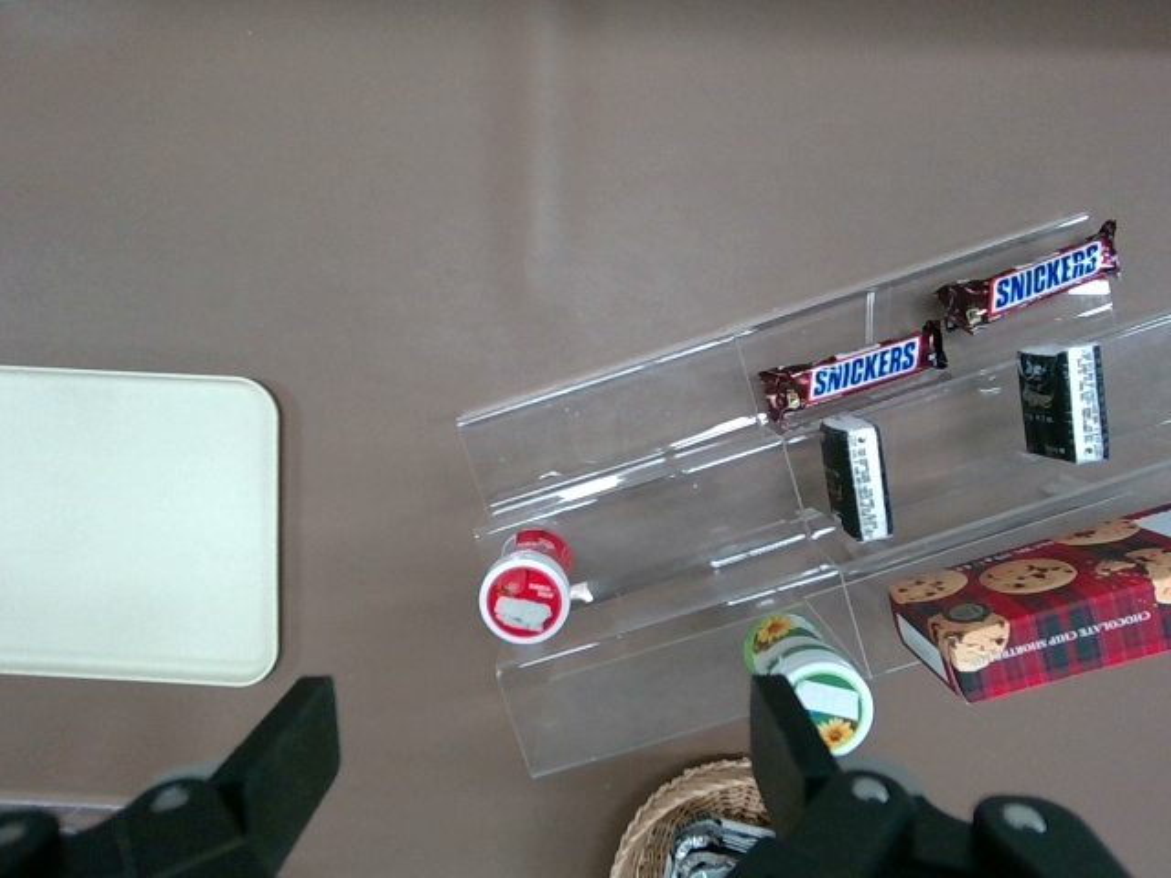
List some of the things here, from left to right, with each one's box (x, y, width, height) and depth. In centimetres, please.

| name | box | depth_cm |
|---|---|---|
| clear acrylic display rack | [457, 214, 714, 562] | 58.9 |
| white bottle red lid | [479, 529, 94, 115] | 43.2 |
| wicker basket | [609, 757, 159, 121] | 60.4 |
| white bottle green lid | [745, 613, 130, 142] | 34.2 |
| chocolate candy bar | [757, 320, 191, 101] | 50.0 |
| small black box | [822, 415, 71, 126] | 43.9 |
| small black box | [1017, 342, 92, 121] | 43.0 |

